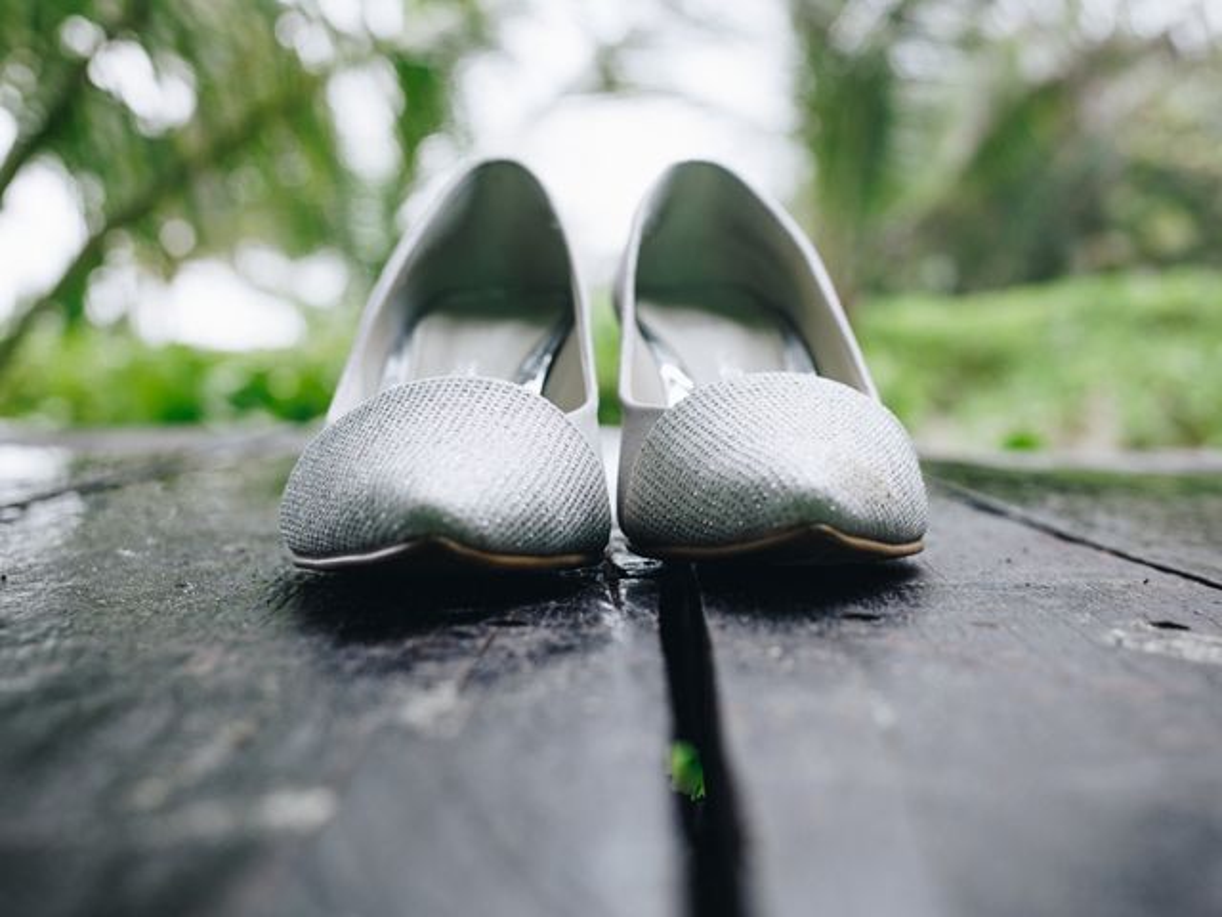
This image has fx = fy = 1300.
### Teleop here, how wide is the silver glitter shoe @ column 461, row 402 so I can set the jaws?
~0.068 meters

### Report the depth value at the silver glitter shoe @ column 461, row 402.
~0.339 meters

### What distance separates the shoe toe @ column 449, row 476 from the camera?
~0.308 meters

### How long is it, the shoe toe @ column 449, row 476?
~0.078 meters

### Estimate the distance between the camera and the shoe sole @ column 445, row 560.
~0.308 meters

